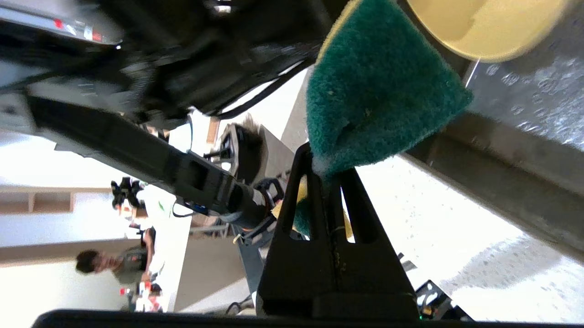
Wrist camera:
The point at [529, 309] — depth?
23.8 centimetres
I'm trying to figure out if the point at [557, 188] or the point at [79, 269] is closer to the camera. Which?
the point at [557, 188]
Less than 40 centimetres from the camera: is that where the point at [407, 216] is?
yes
Distance of the point at [43, 263] from the lens?
281.3 centimetres
Depth to the point at [539, 166], please.
40.1 centimetres
In this picture, how far from the camera is the point at [377, 192]?
38.2 centimetres
